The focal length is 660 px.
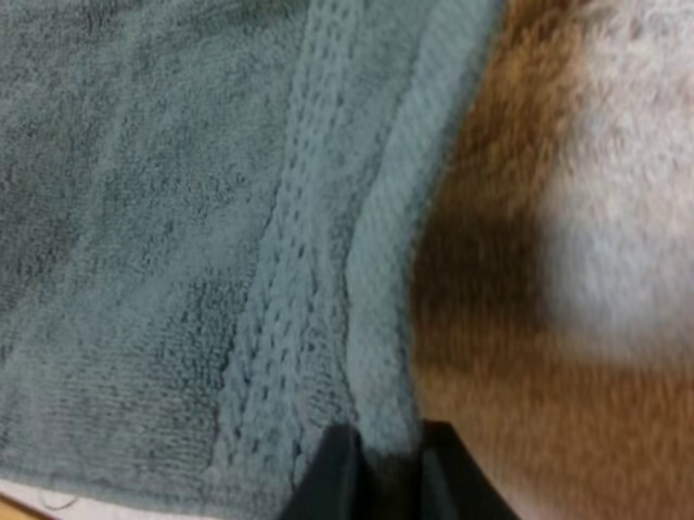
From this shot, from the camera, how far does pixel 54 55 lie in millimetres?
228
